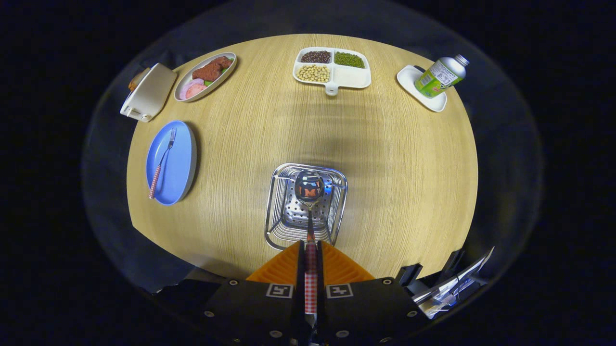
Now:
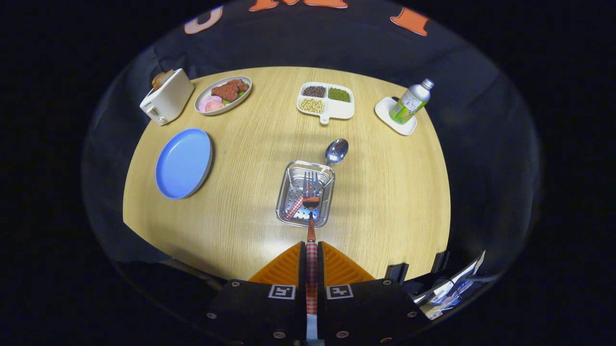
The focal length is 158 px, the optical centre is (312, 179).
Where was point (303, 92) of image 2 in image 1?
[302, 59]
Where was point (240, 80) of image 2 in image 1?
[224, 57]
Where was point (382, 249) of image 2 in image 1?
[398, 250]
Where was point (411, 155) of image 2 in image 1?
[440, 138]
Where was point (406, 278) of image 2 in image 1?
[416, 278]
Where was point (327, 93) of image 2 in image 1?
[333, 58]
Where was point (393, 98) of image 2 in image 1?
[418, 68]
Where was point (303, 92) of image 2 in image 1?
[301, 58]
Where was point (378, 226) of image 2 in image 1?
[399, 226]
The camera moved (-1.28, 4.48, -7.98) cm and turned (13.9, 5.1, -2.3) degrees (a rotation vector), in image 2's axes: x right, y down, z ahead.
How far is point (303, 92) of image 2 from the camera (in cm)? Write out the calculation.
Match in image 1: (301, 58)
Lens distortion: too large to triangulate
Depth ~ 38.7 cm
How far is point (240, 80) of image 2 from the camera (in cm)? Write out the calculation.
Match in image 1: (224, 57)
Lens distortion: too large to triangulate
Depth ~ 37.6 cm
